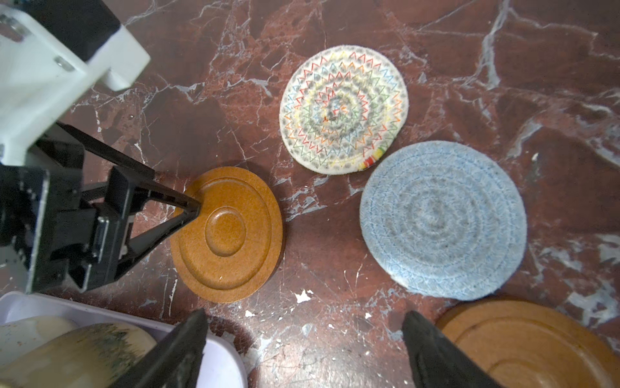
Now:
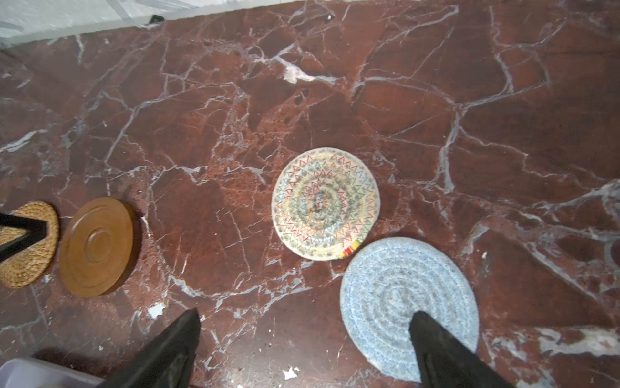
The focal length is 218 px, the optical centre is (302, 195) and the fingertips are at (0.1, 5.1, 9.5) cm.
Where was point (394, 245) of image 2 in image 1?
[425, 150]
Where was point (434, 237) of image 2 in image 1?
[473, 140]
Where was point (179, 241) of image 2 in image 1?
[176, 166]
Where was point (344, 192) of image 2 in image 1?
[364, 96]
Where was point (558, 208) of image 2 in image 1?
out of view
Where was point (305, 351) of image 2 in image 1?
[320, 273]
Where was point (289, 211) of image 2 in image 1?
[300, 121]
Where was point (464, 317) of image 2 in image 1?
[509, 224]
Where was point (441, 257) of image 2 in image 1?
[483, 159]
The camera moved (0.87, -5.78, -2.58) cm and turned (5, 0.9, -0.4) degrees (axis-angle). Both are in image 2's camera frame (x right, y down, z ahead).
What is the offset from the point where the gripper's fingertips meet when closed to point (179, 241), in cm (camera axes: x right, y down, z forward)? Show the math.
Same point in image 1: (176, 166)
Lens distortion: small, but non-square pixels can throw off triangulation
Depth by eye ≈ 24.8 cm
Right of the camera ≈ -14.0 cm
Down from the camera ≈ 4.9 cm
From the fingertips = (right, down, depth) − fingertips = (-14.0, 4.9, 24.8) − (0.1, 5.1, 9.5) = (-14.1, -0.2, 15.3) cm
Is that point where the fingertips would close? no
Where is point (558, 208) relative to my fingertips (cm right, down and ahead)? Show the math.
Same point in image 1: out of view, so can't triangulate
Depth by eye ≈ 18.0 cm
Right of the camera = (x − centre x) × depth / focal length = (558 − 302) × 18.0 / 218 = 21.1 cm
Down from the camera = (y − centre y) × depth / focal length = (208 − 195) × 18.0 / 218 = 1.1 cm
From the fingertips = (right, down, depth) − fingertips = (21.1, 1.1, 18.0) − (0.1, 5.1, 9.5) = (21.0, -4.0, 8.5) cm
Is that point where the fingertips would close? no
